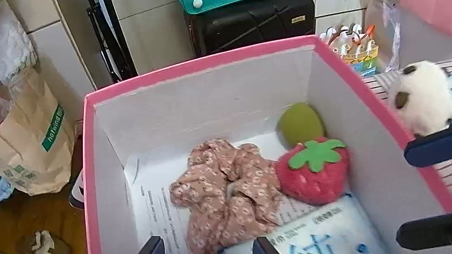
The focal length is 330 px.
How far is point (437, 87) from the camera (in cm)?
26.2
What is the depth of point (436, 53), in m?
0.885
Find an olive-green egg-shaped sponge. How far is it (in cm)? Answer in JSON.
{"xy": [301, 124], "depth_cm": 29.6}
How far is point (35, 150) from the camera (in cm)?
86.7
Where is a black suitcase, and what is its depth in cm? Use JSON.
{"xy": [284, 12], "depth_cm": 79.1}
